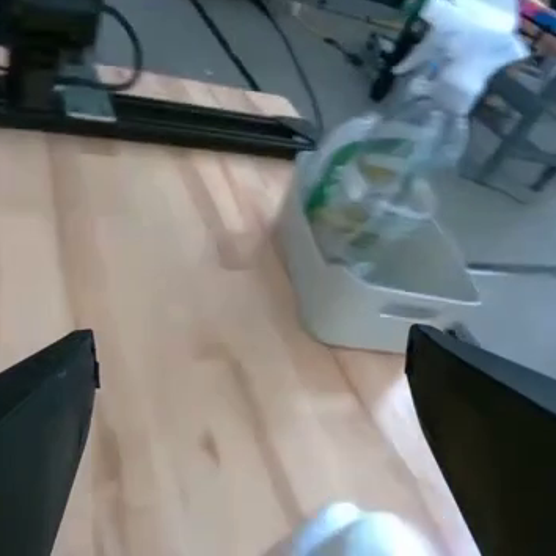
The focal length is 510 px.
required lateral move for the bottle at <368, 193> = right
